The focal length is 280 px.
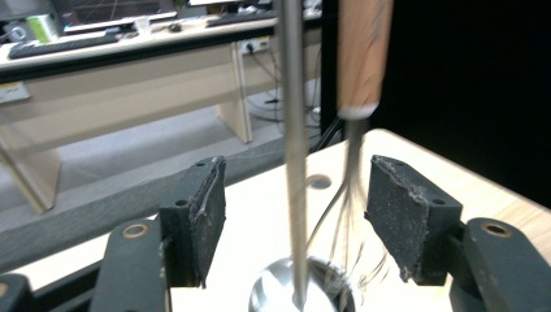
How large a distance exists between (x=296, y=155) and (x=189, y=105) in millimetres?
1420

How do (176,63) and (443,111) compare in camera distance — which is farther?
(176,63)

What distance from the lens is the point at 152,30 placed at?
1.42 m

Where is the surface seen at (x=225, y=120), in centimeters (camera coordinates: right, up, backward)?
(-36.2, 26.0, -204.1)

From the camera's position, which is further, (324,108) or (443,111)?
(324,108)

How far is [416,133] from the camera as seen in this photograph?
130.2 cm

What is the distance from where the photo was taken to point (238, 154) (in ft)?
5.80

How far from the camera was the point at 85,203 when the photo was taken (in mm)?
1431

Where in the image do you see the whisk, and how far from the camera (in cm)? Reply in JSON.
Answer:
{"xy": [360, 59], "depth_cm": 12.8}

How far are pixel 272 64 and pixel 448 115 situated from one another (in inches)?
38.48

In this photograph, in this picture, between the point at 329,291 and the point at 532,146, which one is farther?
the point at 532,146

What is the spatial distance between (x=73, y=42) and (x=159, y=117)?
49.6 centimetres

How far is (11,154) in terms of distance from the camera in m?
1.20

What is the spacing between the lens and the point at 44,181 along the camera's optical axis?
141.7 cm

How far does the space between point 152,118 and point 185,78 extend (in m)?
0.27

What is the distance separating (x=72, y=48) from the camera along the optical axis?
1163 mm

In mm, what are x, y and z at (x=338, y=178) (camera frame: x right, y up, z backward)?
(122, -44, -550)

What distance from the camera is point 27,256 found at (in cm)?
117.3
